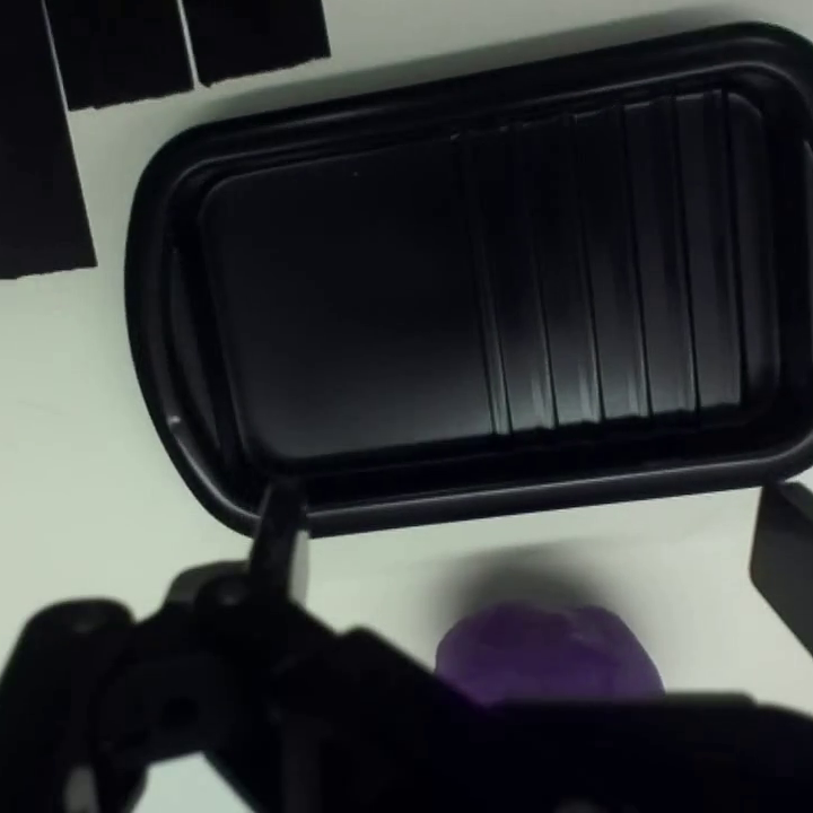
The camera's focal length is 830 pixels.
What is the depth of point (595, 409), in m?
0.317
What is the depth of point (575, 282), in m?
0.307
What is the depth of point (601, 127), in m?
0.293
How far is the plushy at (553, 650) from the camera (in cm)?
31.3
